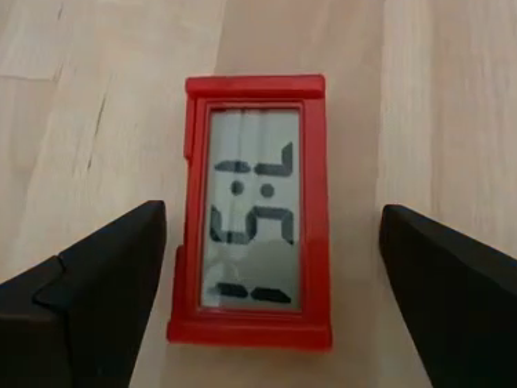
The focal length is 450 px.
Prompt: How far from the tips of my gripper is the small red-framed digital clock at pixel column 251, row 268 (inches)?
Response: Around 0.6 in.

